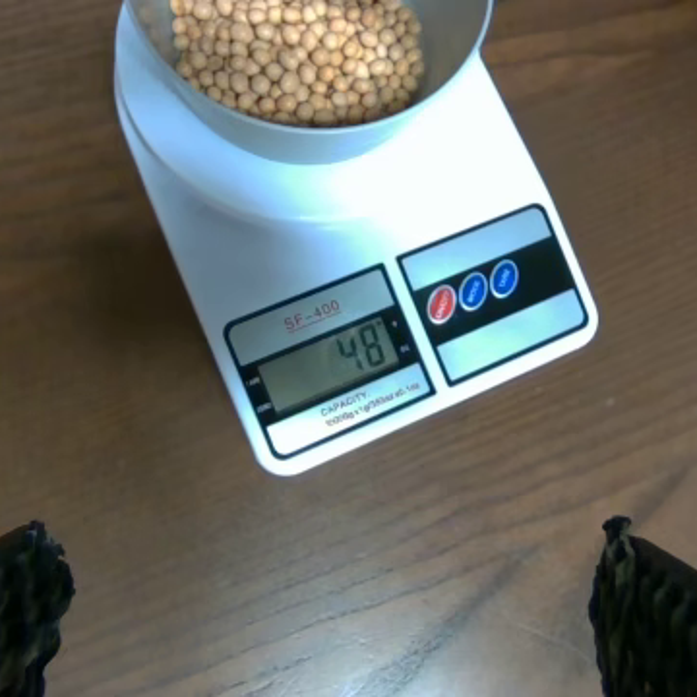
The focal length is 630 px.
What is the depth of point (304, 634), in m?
0.237
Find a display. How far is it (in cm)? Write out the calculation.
Position in the image: (351, 355)
Edges: (267, 392), (391, 337)
Span in the image = sqrt((391 - 267)**2 + (392 - 337)**2) = 136 px
Real span ~ 5.2 cm
Distance from the camera = focal length * real span / span in the image = 630 * 5.2 / 136 = 24.1 cm
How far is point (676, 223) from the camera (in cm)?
29.1
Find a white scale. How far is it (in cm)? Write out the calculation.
Position in the image: (380, 272)
Edges: (174, 257), (508, 118)
Span in the image = sqrt((508 - 174)**2 + (257 - 118)**2) = 362 px
Real span ~ 15.0 cm
Distance from the camera = focal length * real span / span in the image = 630 * 15.0 / 362 = 26.1 cm
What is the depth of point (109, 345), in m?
0.249
